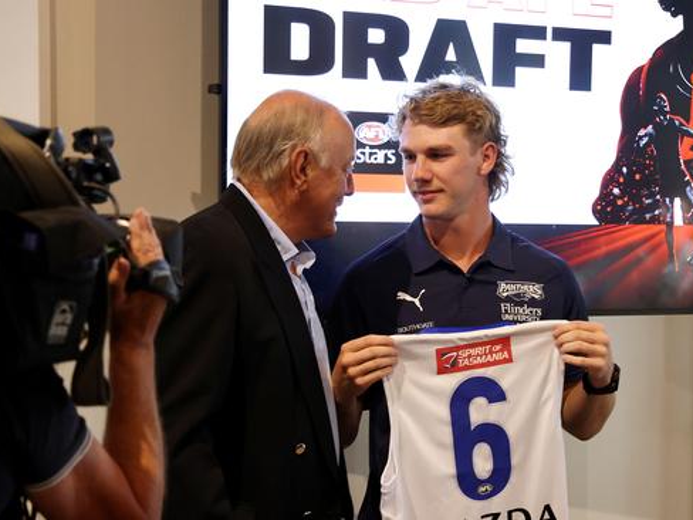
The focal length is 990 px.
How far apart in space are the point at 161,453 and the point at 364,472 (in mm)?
2187

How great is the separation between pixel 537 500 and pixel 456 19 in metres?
1.48

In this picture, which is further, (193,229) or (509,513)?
(509,513)

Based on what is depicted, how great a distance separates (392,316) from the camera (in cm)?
244

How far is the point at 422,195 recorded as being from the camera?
2.50 metres

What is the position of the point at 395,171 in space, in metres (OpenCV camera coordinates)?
(0.15, -0.27, 3.00)

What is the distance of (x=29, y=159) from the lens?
1050mm

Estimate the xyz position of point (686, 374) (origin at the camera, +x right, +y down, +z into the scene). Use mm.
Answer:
(1297, 436, 3742)

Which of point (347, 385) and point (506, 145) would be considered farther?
point (506, 145)

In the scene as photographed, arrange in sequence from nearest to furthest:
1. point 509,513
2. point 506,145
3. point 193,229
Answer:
point 193,229, point 509,513, point 506,145

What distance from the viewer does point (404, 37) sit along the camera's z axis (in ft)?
9.84

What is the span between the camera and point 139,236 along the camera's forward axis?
1221 mm

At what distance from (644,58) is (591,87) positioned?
0.68ft

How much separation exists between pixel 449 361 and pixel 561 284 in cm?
39

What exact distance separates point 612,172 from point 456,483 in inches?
51.6

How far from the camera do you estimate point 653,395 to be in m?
3.72

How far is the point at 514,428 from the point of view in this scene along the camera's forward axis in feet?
7.77

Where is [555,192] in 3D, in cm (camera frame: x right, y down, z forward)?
(67, -21, 313)

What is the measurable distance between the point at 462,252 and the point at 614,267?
0.88 meters

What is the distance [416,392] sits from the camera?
2.35 meters

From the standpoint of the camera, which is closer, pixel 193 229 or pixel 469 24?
pixel 193 229

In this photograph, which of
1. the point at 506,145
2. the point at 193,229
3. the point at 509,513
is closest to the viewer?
the point at 193,229

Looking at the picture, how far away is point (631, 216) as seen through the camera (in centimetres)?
320
